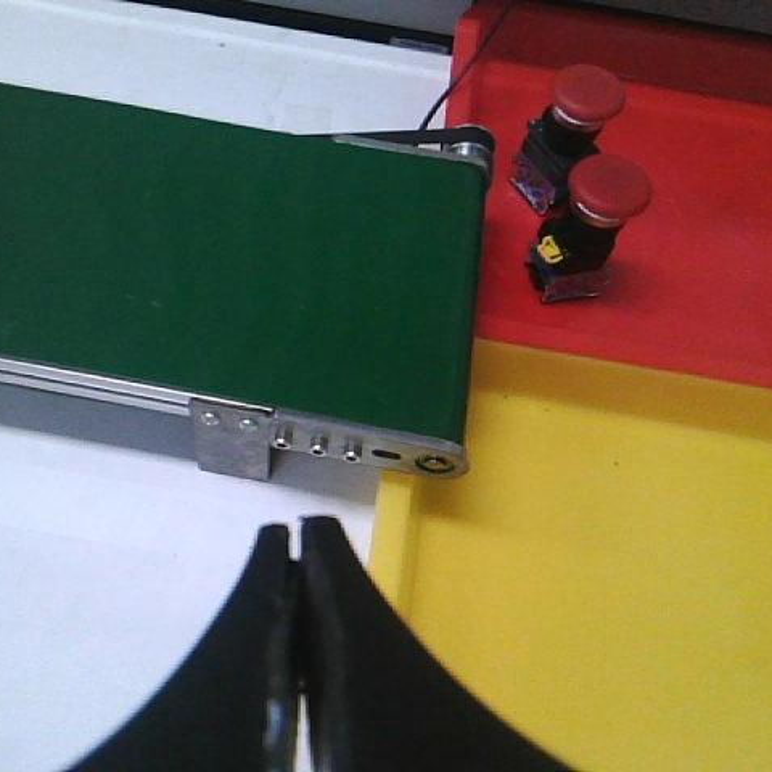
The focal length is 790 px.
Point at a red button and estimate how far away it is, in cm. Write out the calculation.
Position in the image: (589, 92)
Opposite edges: (552, 94), (624, 94)
Size in the image = 624 - 552 = 72 px
Physical size ≈ 3.6 cm
Distance from the camera = focal length * physical size / size in the image = 790 * 3.6 / 72 = 39.5 cm
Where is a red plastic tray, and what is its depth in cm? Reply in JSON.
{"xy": [706, 296], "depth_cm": 43.9}
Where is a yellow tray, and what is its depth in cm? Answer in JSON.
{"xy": [610, 579], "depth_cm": 35.7}
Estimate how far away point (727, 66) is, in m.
0.498
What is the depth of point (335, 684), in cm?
7.4
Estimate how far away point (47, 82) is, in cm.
49.5
